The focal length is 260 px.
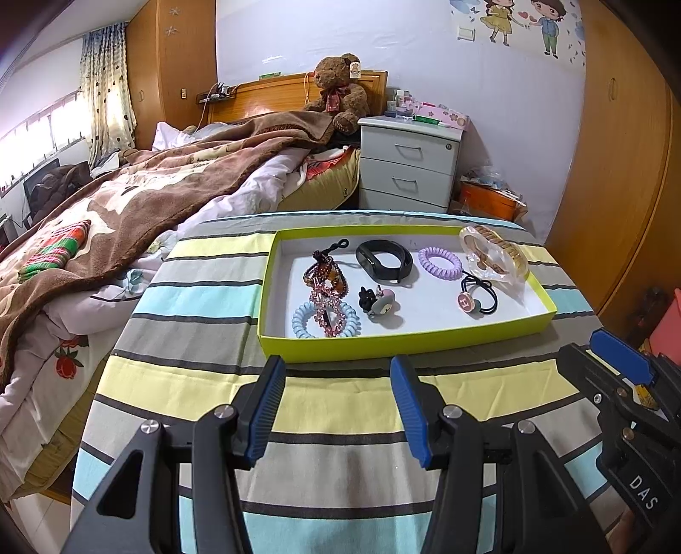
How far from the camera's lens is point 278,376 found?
11.1 centimetres

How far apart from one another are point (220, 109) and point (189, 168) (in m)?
1.12

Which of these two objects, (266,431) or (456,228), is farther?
(456,228)

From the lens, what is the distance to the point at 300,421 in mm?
162

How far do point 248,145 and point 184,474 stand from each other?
1.07 meters

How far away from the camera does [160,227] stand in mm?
451

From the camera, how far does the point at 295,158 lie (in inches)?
31.45

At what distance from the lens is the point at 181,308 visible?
235 millimetres

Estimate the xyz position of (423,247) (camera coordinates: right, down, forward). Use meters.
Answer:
(0.106, -0.056, 0.306)

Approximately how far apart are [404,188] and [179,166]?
100.8 cm

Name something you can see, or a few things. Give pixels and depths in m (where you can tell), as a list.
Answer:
- lilac coiled hair tie (439, 262)
- smooth black wristband (384, 261)
- glittery pink beaded bracelet (326, 304)
- clear plastic packet (493, 253)
- black elastic (478, 294)
- striped cloth (340, 401): 0.173 m

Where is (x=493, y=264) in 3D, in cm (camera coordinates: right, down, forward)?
(17.4, -3.3, 25.2)

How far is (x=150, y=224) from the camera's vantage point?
461mm

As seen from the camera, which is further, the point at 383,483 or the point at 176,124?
the point at 176,124

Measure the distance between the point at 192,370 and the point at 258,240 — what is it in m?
0.19

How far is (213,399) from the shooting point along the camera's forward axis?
0.17 m

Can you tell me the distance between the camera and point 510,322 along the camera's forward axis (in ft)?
0.61

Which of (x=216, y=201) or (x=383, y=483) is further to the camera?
(x=216, y=201)
